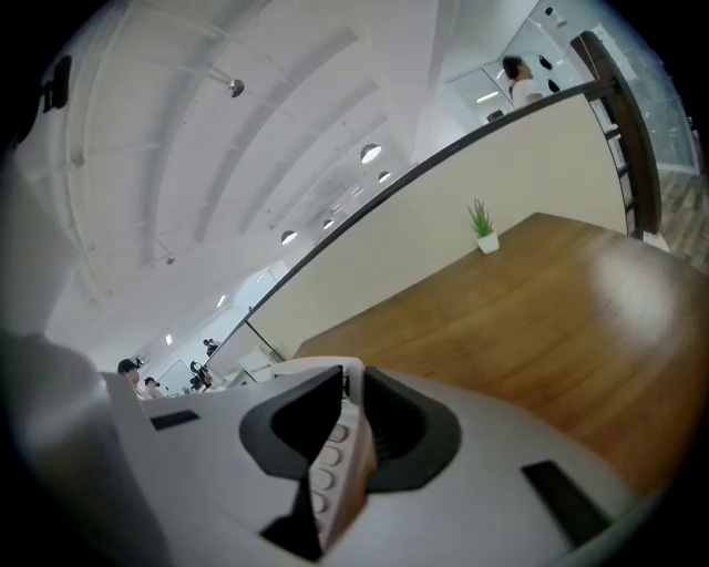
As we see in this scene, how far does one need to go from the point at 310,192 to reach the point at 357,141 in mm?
1913

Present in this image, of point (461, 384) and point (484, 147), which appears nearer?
point (461, 384)

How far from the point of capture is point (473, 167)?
322 millimetres

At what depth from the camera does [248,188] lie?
10.668ft

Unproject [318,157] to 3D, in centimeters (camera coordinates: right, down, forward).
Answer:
(-95.4, -315.5, 357.6)

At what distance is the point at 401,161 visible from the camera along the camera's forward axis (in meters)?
4.184

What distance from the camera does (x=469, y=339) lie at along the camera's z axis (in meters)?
0.221

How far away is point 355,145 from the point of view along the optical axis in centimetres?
374.5

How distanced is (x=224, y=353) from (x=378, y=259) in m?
1.496

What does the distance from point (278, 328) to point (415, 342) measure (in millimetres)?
678

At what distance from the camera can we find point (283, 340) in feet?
2.570

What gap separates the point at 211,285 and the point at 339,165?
16.054ft

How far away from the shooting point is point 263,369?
0.828 meters

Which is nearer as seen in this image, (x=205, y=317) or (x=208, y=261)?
(x=208, y=261)

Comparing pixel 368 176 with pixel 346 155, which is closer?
pixel 346 155

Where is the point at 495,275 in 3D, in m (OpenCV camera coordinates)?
(0.279, -0.016, 0.279)

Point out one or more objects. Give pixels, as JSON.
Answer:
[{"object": "keyed calculator", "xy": [332, 465]}, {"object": "table", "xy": [520, 321]}]

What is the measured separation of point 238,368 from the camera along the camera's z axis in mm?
1144
